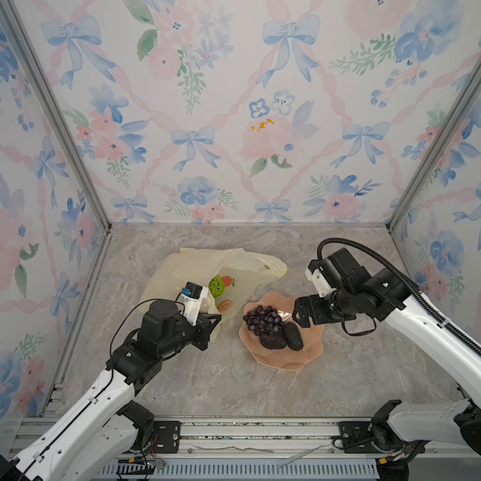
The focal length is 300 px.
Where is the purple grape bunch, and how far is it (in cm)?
(266, 320), 89.7 cm
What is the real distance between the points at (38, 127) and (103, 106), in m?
0.193
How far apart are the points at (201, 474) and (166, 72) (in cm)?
105.2
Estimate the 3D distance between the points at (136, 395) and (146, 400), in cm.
29.6
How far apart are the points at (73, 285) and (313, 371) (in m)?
0.835
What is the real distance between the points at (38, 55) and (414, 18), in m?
0.985
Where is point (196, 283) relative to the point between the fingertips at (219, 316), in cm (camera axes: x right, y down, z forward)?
-4.9, -8.9, -7.8
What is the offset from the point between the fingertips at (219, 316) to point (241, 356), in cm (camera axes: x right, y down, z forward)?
6.2, 14.6, 12.7
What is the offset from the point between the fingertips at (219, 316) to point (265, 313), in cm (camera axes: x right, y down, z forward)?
13.5, 2.3, 15.2
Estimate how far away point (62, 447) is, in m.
0.438
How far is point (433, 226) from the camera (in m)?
1.042
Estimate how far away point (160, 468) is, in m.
0.700
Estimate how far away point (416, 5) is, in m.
0.737
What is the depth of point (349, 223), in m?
1.289
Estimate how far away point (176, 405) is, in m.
0.810
